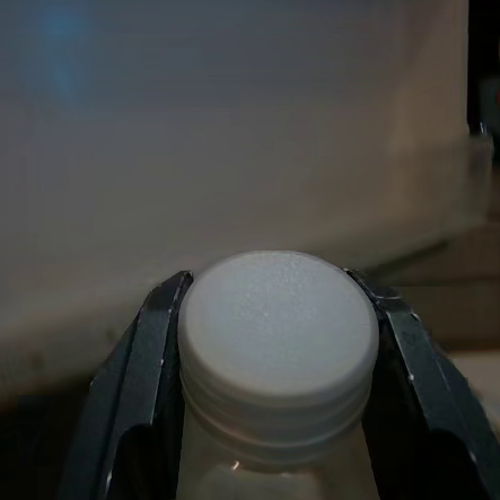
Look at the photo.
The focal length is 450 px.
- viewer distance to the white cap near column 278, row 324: 3.0 inches
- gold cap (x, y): not visible
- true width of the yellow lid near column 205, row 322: no yellow lid in view
